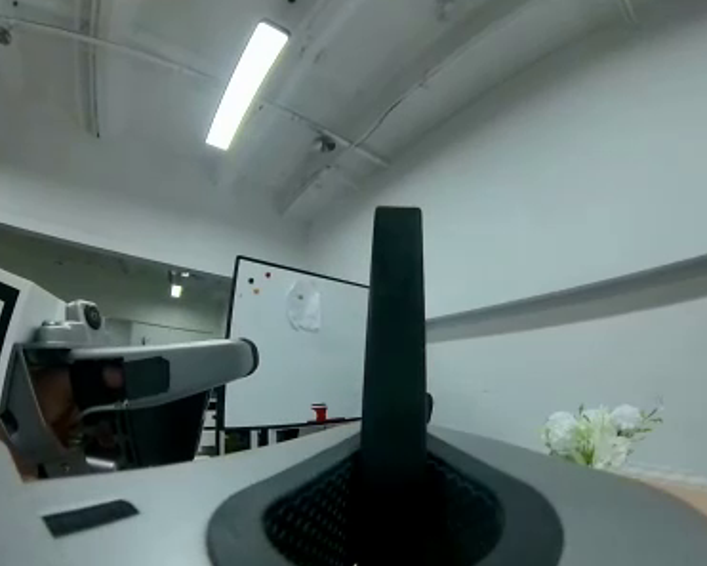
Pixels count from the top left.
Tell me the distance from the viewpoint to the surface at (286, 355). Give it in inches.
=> 59.5 inches
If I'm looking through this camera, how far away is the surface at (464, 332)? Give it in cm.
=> 172.3 centimeters
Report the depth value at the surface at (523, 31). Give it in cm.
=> 122.2 centimeters
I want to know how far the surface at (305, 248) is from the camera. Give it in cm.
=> 370.8 centimeters
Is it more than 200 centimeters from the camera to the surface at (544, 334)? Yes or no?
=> no
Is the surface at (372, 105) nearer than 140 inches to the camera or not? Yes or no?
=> yes
